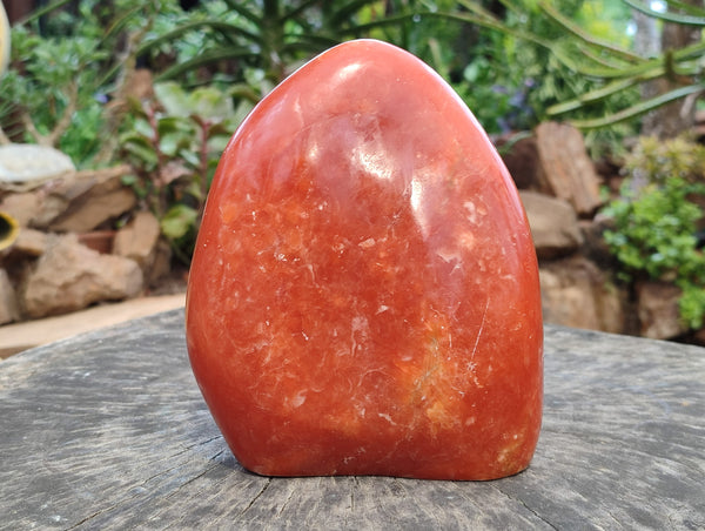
What is the direct line distance between the rock located at <78, 279> and the spot at <420, 145>?
(A) 10.3 feet
(B) 5.6 feet
(C) 19.1 feet
(D) 3.0 feet
D
Less than 2.8 feet from the camera: is that where the rock located at <78, 279> is?
(A) Yes
(B) No
B
Say which is more distant from the camera: the leafy plant located at <179, 155> or the spot at <498, 401>.
(A) the leafy plant located at <179, 155>
(B) the spot at <498, 401>
A
What's the spatial distance between the leafy plant located at <179, 155> and the spot at <610, 316>?
(A) 2.8 feet
(B) 1.5 feet
(C) 5.3 feet
(D) 0.8 feet
A
How far off is the spot at <411, 203> from whoever took this picture?
(A) 3.5 feet
(B) 5.2 feet
A
Camera-to-spot at <610, 316> range?
(A) 6.8 feet
(B) 3.8 feet
A
How much distance separates the camera from the spot at <420, 145>?
(A) 7.1 feet
(B) 3.5 feet
B
Measure the spot at <498, 401> to the spot at <411, 203>, straight line.
(A) 0.7 feet
(B) 1.6 feet
(C) 1.1 feet
(D) 2.4 feet
A
